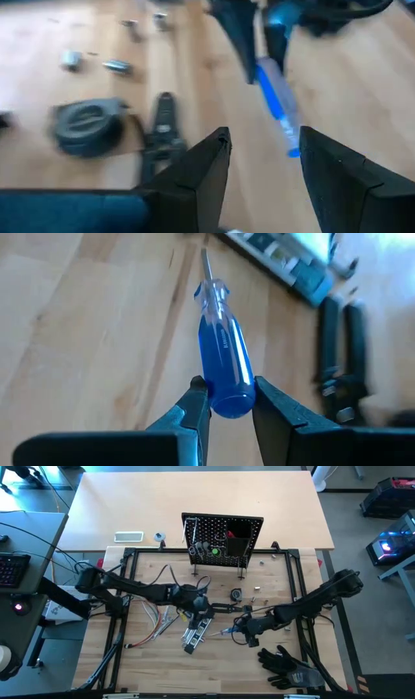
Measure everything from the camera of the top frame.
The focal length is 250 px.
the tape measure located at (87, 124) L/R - Left.
